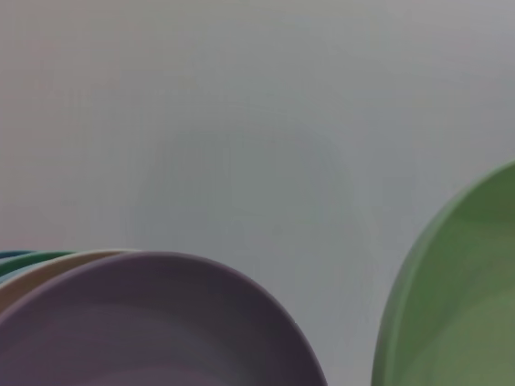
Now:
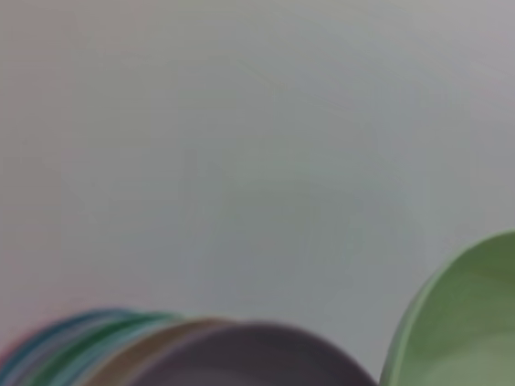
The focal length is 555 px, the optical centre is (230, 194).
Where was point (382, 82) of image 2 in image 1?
[313, 25]
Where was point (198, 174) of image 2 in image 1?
[117, 118]
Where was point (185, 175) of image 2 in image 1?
[103, 119]
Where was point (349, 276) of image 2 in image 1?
[276, 224]
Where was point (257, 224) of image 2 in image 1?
[181, 172]
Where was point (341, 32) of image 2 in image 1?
out of view
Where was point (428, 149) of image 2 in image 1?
[358, 96]
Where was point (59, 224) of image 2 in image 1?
out of view
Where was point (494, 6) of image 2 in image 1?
out of view
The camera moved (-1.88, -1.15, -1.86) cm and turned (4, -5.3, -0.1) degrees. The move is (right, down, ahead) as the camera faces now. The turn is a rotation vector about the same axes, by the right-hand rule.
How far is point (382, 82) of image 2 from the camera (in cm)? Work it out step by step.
Same point in image 1: (313, 25)
Lens distortion: small
Without the rotation = (313, 25) rotated by (-4, 5.3, 0.1) degrees = (365, 64)
Parallax in y = 64 − 82 = -18 px
Pixels from centre = 64 − 194 = -130 px
Depth = (focal length × move down − pixels from centre × move ahead) / parallax = (555 × (-1.15) − (-130) × (-1.86)) / (-18) = (-638.25 − 241.8) / (-18) = -880.05 / (-18) = 48.9 cm
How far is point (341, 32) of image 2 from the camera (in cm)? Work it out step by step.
Same point in image 1: out of view, so can't triangulate
Depth by eye ≈ 49.4 cm
